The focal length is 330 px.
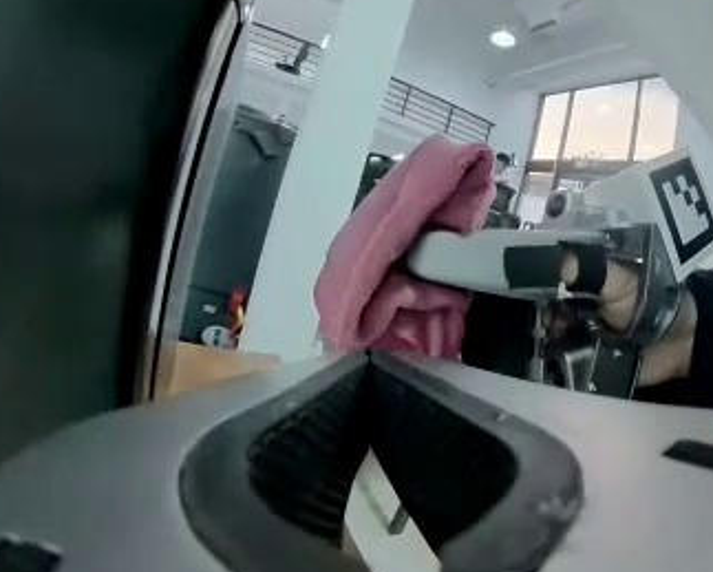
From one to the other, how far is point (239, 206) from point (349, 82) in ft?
2.364

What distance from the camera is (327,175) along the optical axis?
37.96 inches

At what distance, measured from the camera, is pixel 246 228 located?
1373 mm

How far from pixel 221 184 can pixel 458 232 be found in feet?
4.434

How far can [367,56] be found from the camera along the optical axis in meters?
0.859

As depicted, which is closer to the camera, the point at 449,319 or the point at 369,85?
the point at 449,319

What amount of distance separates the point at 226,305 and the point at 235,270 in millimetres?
158

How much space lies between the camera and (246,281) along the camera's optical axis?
56.54 inches

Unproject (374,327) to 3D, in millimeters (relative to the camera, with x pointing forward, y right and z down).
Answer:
(161, 8, 20)

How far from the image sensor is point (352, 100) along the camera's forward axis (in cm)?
89.8

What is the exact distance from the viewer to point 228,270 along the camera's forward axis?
55.19 inches

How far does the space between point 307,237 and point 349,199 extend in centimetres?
17.6

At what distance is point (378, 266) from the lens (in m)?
0.151

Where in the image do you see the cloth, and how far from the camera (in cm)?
(400, 250), 14.8 cm

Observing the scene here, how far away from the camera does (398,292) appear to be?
0.157 meters

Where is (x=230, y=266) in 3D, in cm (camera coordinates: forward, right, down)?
(140.0, -53.8, -7.0)

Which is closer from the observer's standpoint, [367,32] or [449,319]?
[449,319]
